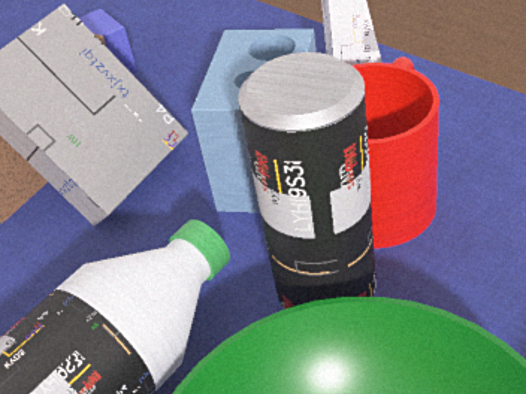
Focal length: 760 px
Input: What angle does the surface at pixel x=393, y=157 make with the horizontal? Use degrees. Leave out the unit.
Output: 90
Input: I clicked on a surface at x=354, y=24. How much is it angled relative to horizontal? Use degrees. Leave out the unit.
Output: 90
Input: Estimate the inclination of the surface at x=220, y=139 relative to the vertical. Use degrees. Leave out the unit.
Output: 0
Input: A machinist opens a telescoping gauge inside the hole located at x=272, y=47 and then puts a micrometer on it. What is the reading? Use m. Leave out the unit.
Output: 0.028
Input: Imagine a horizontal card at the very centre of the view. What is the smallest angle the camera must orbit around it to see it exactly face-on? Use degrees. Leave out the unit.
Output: 48
